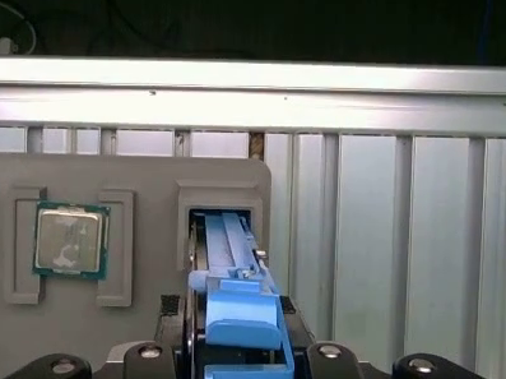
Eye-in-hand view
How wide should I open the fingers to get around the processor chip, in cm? 3.6
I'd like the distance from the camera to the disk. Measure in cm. 16.8
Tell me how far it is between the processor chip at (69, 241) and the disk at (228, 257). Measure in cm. 11.3
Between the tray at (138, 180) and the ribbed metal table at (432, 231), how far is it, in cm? 16.1
